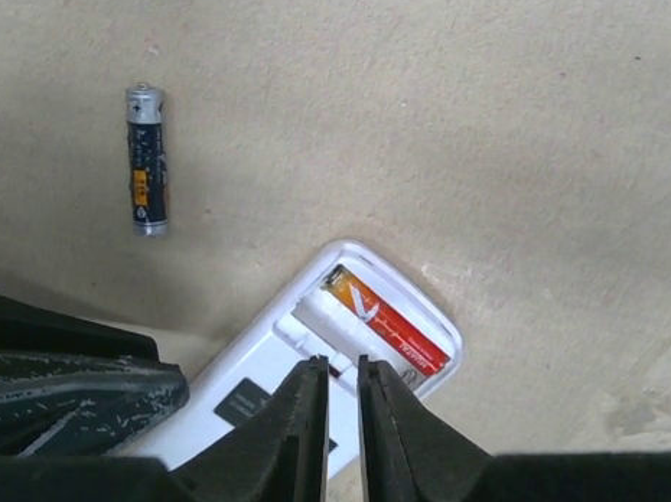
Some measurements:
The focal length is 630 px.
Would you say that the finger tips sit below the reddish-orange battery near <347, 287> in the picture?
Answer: Yes.
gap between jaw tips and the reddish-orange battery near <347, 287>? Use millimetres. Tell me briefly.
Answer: 38 millimeters away.
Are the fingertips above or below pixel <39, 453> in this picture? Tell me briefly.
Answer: The fingertips appear above pixel <39, 453> in the picture.
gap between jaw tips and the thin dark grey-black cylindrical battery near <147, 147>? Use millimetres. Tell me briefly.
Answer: 82 millimeters away.
